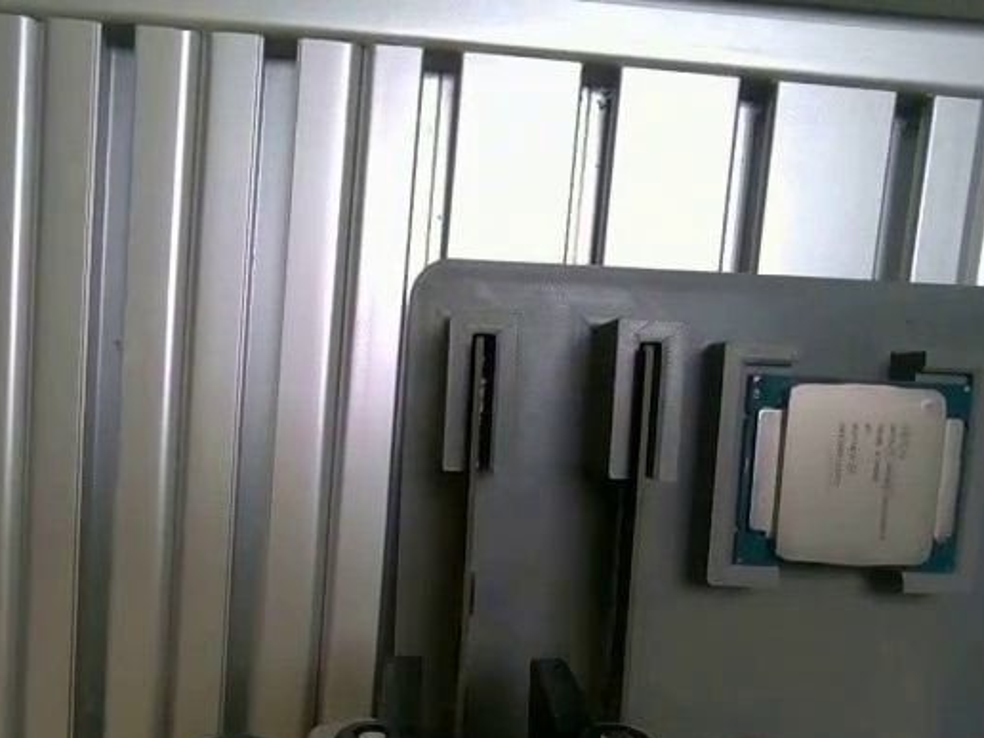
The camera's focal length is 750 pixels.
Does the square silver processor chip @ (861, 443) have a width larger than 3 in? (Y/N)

N.

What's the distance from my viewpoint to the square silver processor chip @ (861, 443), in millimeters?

172 mm.

